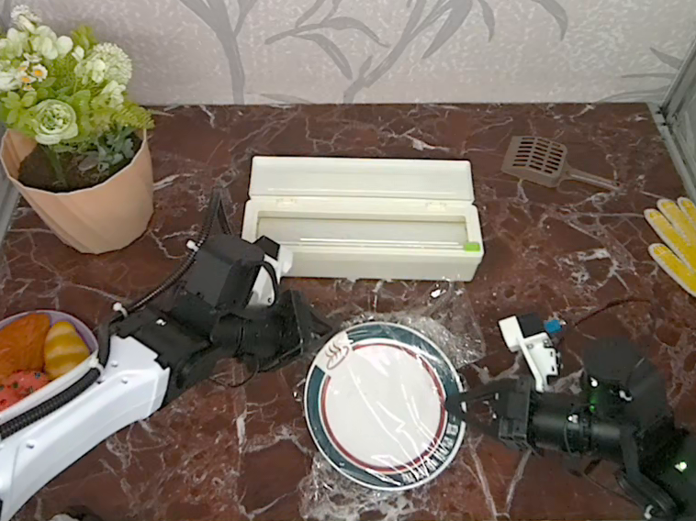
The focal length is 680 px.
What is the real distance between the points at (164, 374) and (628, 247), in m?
0.77
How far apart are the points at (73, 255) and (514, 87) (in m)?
0.82
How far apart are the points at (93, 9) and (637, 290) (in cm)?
95.9
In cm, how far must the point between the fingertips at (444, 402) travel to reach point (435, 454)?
5.7
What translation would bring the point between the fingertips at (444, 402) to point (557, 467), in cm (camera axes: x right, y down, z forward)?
15.5, 11.0, 8.2
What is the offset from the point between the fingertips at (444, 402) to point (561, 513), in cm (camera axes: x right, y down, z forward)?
14.7, 14.9, 4.7
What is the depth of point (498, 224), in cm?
107.6
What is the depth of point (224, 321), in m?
0.67
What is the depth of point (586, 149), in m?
1.18
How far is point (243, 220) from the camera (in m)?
0.99
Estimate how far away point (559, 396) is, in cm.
69.7
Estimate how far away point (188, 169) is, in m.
1.15
